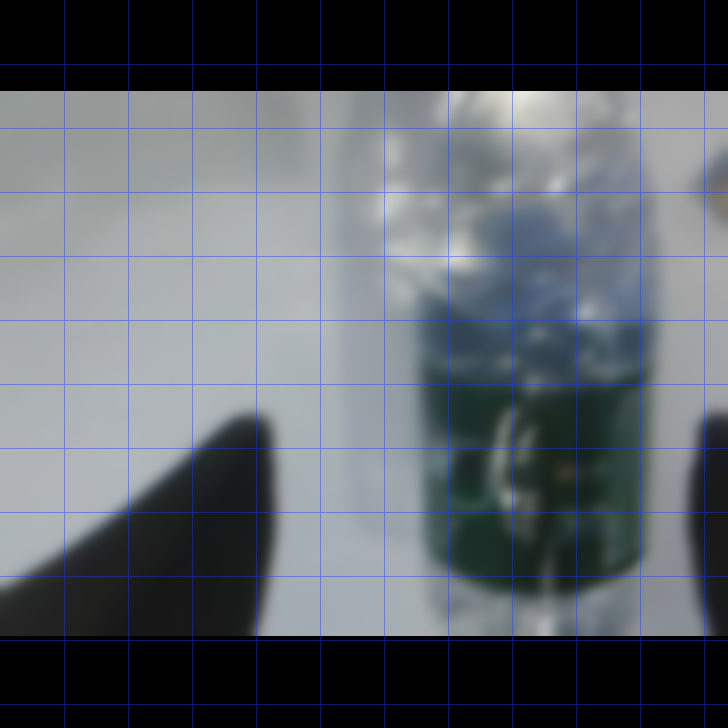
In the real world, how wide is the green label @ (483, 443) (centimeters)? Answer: 5.5
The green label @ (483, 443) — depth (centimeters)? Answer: 19.0
